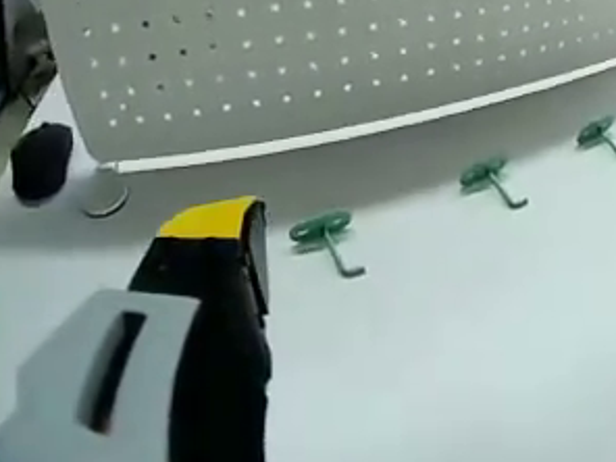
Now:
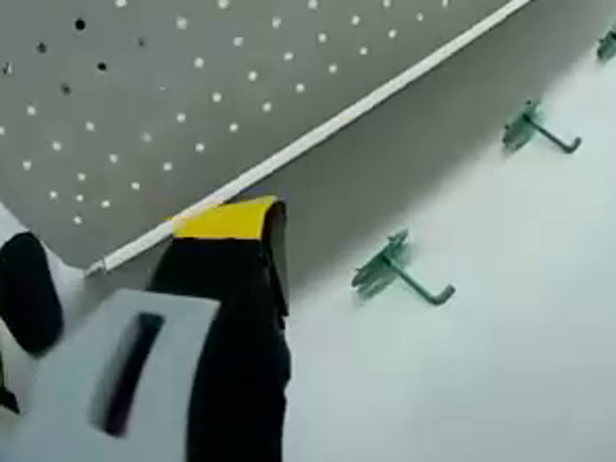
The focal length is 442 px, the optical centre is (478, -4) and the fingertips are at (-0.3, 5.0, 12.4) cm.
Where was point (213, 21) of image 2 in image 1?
[264, 19]
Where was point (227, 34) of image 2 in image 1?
[273, 32]
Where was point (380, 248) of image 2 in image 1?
[321, 216]
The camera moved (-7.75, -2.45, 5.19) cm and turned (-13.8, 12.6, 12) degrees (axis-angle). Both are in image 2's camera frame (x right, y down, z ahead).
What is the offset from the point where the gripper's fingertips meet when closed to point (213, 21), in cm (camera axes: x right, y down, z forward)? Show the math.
In image 1: (264, 19)
Lens distortion: too large to triangulate
Estimated depth ≈ 20.5 cm
Right of the camera ≈ -14.2 cm
Down from the camera ≈ 1.4 cm
Offset = (right, down, depth) - fingertips = (-14.2, 1.4, 20.5) - (-0.3, 5.0, 12.4) = (-13.9, -3.6, 8.1) cm
Is that point where the fingertips would close? no
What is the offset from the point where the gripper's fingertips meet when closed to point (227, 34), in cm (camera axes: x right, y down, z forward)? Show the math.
In image 1: (273, 32)
Lens distortion: too large to triangulate
Estimated depth ≈ 21.3 cm
Right of the camera ≈ -13.7 cm
Down from the camera ≈ 2.1 cm
Offset = (right, down, depth) - fingertips = (-13.7, 2.1, 21.3) - (-0.3, 5.0, 12.4) = (-13.4, -2.9, 8.9) cm
Is that point where the fingertips would close? no
